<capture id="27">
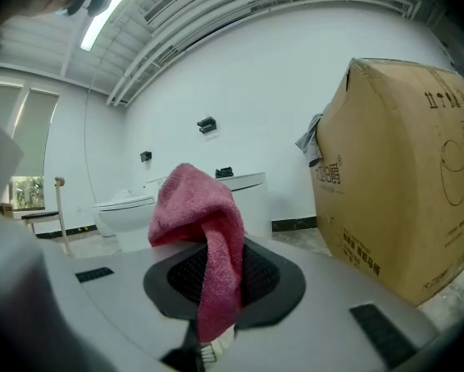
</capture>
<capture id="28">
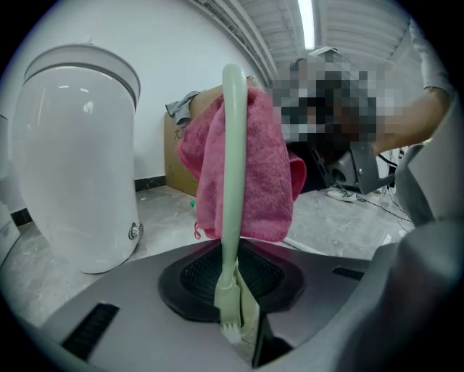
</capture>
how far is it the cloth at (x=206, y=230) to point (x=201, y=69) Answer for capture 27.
That's roughly 1.810 meters.

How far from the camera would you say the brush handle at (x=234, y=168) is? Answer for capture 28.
About 0.084 meters.

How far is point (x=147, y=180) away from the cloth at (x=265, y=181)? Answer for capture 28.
About 0.987 meters, straight-line.

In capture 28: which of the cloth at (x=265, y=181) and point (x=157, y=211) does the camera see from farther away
Point (x=157, y=211) is deeper.

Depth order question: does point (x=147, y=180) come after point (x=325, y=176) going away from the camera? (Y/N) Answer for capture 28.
Y.

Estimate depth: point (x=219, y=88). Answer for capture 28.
Point (x=219, y=88) sits about 0.440 meters away.

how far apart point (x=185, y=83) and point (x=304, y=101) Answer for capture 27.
~1.407 meters

